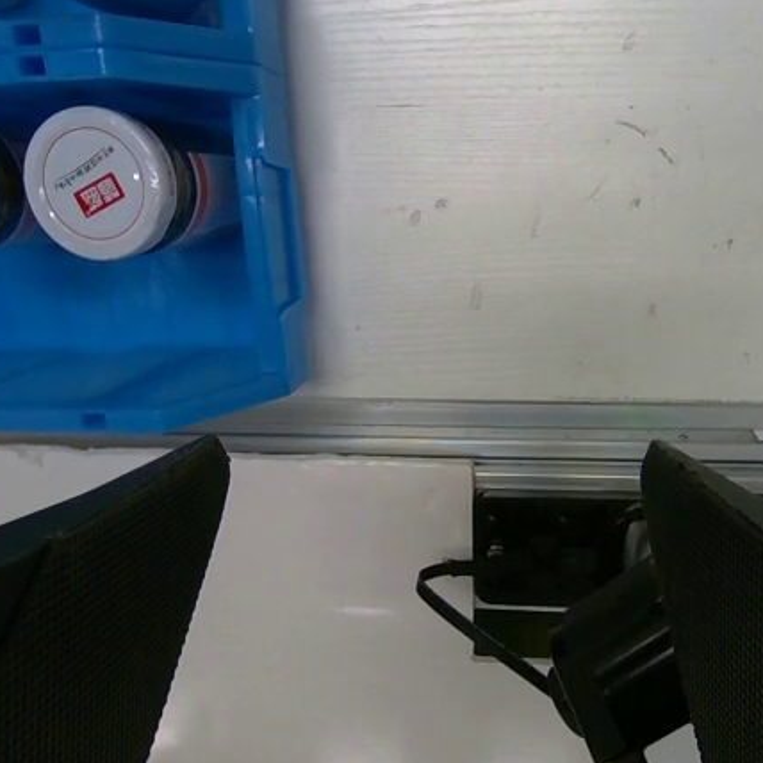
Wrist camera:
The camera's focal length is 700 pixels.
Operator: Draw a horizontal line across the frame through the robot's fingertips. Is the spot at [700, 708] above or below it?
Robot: Below
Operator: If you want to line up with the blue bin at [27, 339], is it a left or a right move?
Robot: Left
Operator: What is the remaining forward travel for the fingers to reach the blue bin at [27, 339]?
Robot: 194 mm
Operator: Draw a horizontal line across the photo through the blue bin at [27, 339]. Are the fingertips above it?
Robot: No
